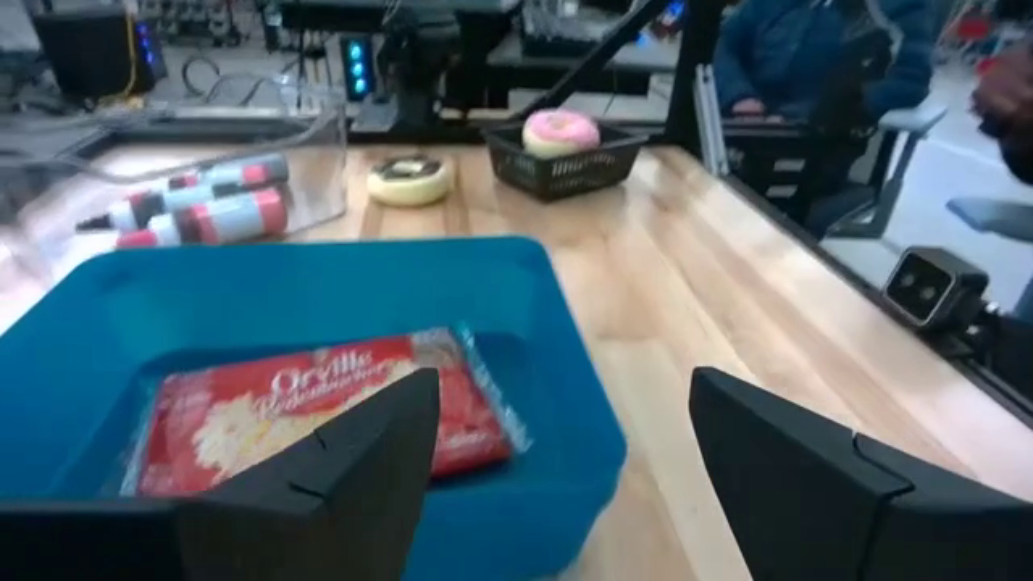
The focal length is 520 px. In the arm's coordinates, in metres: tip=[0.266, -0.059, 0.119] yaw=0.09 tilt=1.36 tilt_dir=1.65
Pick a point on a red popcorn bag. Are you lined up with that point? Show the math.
Red popcorn bag: pixel (307, 410)
Going straight down, the gripper lands: below the picture
Error right in the picture ≈ -0.112 m
Error up in the picture ≈ 0.106 m
Picture right, in the arm's axes = (cos(yaw), sin(yaw)) = (cos(0.09), sin(0.09)) = (0.996, 0.090)
Picture up, in the arm's axes = (-sin(yaw), cos(yaw)) = (-0.090, 0.996)
Move = error right × picture right + error up × picture up = -0.112 × (0.996, 0.090) + 0.106 × (-0.090, 0.996) = (-0.121, 0.095) m
New position = tip + move = (0.266, -0.059) + (-0.121, 0.095) = (0.145, 0.036) m
Distance to move = √((-0.121)² + 0.095²) = 0.154 m
Lined up (within 0.02 m)? 0.154 ≥ 0.02, so no
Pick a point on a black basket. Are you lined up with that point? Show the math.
Black basket: pixel (564, 167)
Going straight down, the gripper lands: below the picture
Error right in the picture ≈ 0.036 m
Error up in the picture ≈ 0.434 m
Picture right, in the arm's axes = (cos(yaw), sin(yaw)) = (cos(0.09), sin(0.09)) = (0.996, 0.090)
Picture up, in the arm's axes = (-sin(yaw), cos(yaw)) = (-0.090, 0.996)
Move = error right × picture right + error up × picture up = 0.036 × (0.996, 0.090) + 0.434 × (-0.090, 0.996) = (-0.003, 0.436) m
New position = tip + move = (0.266, -0.059) + (-0.003, 0.436) = (0.263, 0.377) m
Distance to move = √((-0.003)² + 0.436²) = 0.436 m
Lined up (within 0.02 m)? 0.436 ≥ 0.02, so no
